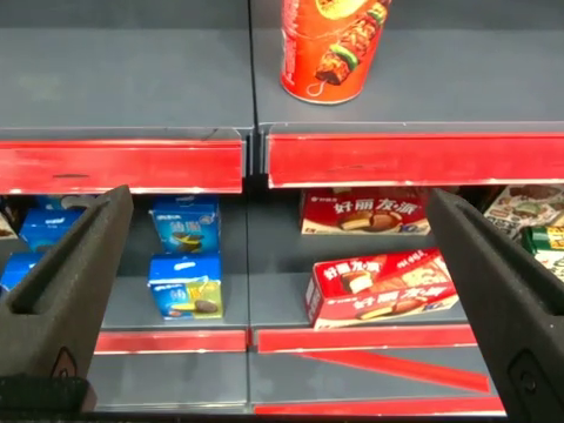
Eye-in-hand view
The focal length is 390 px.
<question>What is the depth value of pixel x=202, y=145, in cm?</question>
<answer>It's about 27.9 cm away.</answer>
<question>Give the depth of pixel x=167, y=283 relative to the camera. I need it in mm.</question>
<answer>Around 502 mm.</answer>
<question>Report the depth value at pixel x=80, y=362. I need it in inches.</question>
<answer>I'd estimate 3.2 in.</answer>
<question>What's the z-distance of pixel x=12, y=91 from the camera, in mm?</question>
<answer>About 296 mm from the camera.</answer>
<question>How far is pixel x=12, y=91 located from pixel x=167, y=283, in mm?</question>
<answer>Approximately 292 mm.</answer>
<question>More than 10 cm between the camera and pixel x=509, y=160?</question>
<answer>yes</answer>
